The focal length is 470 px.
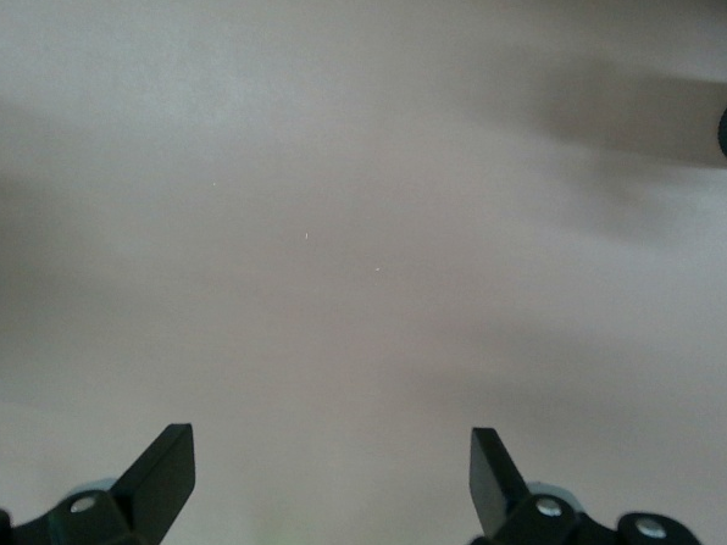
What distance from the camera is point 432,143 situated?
1.863 feet

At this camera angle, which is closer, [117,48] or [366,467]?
[117,48]

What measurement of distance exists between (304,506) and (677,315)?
0.559 metres

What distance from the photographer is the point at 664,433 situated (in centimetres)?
62.0

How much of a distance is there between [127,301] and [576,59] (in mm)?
633

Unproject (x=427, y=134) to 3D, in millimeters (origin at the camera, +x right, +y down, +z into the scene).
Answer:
(77, -166, 566)

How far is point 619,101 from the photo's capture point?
55.0 cm

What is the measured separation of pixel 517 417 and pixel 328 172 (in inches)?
15.88

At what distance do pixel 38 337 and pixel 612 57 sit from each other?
2.646 feet

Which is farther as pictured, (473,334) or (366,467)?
(366,467)

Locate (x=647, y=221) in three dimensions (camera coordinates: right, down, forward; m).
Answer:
(0.349, -0.063, 0.573)

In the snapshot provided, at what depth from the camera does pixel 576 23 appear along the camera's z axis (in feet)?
1.764

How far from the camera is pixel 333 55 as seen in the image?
0.554 meters

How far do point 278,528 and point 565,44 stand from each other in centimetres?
73.4

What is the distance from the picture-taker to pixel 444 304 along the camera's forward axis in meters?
0.601

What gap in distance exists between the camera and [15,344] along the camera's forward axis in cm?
63.3

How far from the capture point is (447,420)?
62.9 centimetres

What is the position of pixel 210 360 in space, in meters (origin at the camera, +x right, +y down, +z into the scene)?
(-0.203, 0.116, 0.627)

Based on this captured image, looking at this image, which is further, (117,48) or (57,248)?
(57,248)

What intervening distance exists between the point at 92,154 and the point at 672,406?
0.813 meters

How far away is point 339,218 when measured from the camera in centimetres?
58.8
